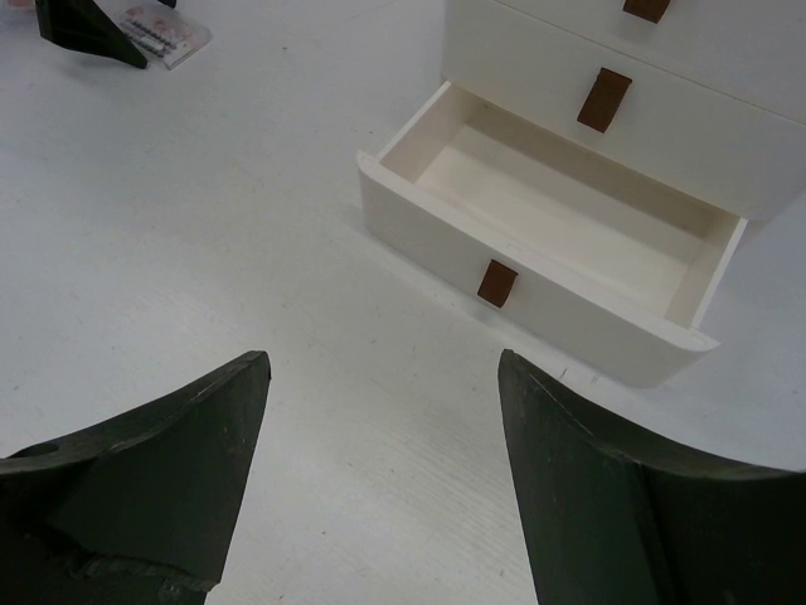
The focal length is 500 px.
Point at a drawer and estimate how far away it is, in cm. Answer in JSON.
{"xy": [620, 257], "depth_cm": 39.8}
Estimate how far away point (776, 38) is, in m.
0.242
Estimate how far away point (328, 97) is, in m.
0.486
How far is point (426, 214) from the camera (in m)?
0.340
